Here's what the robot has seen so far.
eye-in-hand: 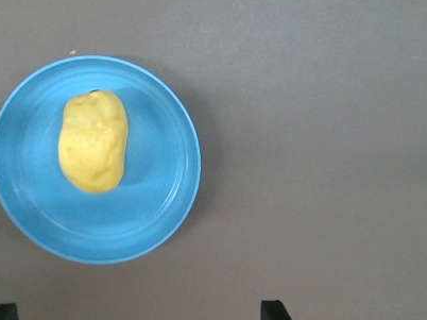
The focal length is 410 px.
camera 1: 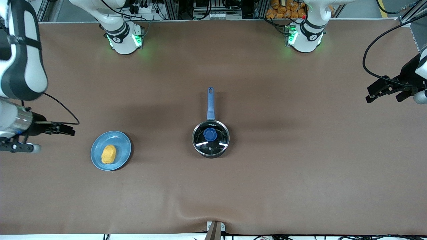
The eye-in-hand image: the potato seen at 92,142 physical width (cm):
6
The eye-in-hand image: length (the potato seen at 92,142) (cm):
9
